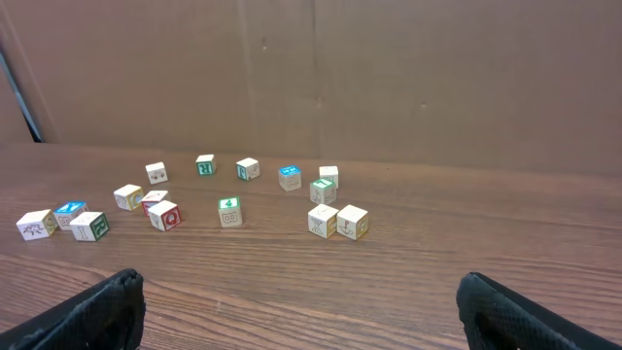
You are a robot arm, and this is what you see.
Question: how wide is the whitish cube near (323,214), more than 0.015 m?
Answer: Yes.

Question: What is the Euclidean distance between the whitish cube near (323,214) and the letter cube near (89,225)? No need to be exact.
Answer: 0.31 m.

